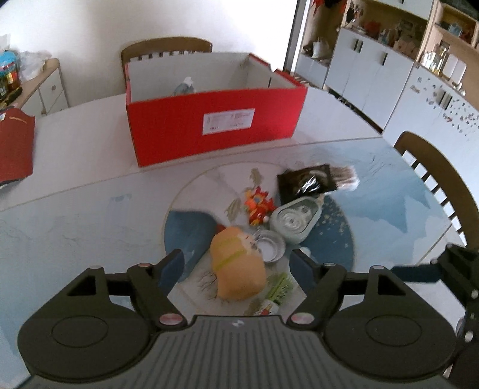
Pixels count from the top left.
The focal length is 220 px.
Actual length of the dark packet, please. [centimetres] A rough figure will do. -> I'd guess 8cm.
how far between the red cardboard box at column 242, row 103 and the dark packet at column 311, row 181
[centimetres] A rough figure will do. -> Approximately 15cm.
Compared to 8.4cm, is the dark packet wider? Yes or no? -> no
